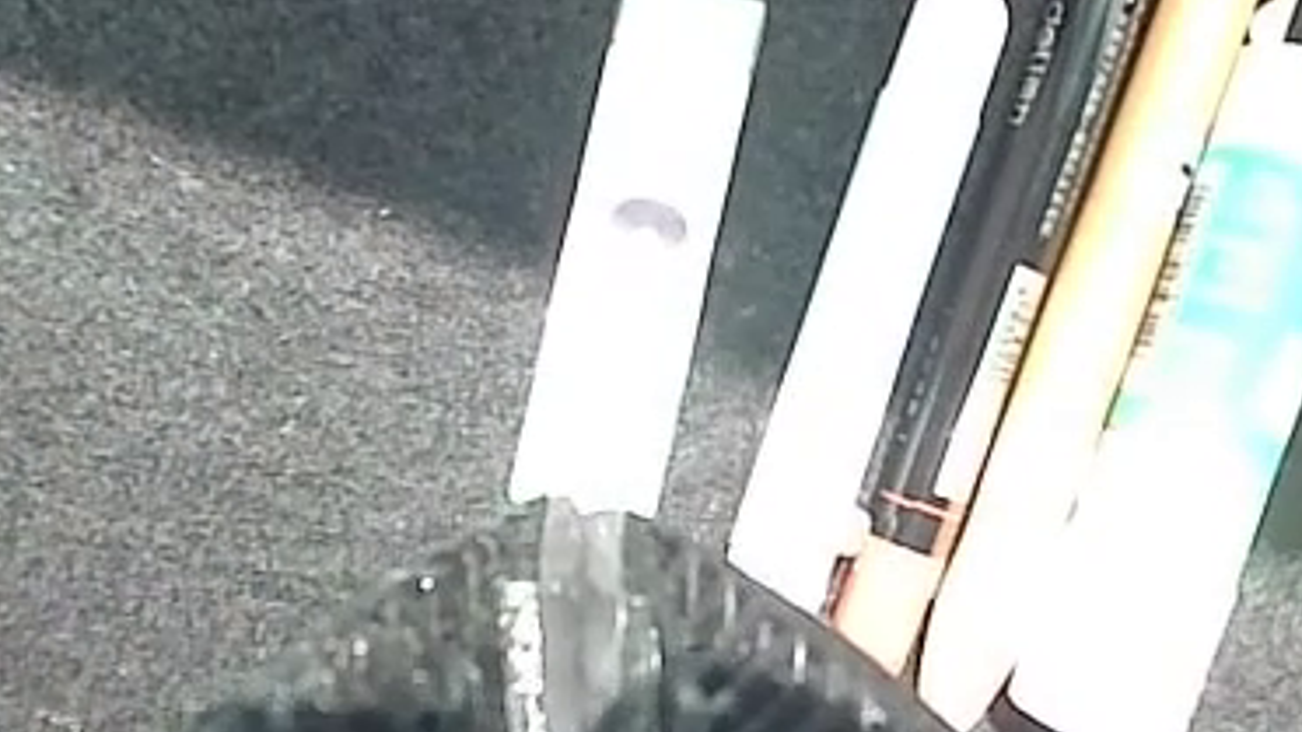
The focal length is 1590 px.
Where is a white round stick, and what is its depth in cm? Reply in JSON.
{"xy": [887, 229], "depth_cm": 19.1}
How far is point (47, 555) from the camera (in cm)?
19.8
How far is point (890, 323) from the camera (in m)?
0.19
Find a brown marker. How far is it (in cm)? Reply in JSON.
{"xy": [1104, 5], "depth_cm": 18.8}
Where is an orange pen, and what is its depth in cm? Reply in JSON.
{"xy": [1216, 75], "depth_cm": 18.7}
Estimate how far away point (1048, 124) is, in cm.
18.9
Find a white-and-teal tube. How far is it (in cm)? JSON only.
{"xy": [1237, 429], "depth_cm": 18.5}
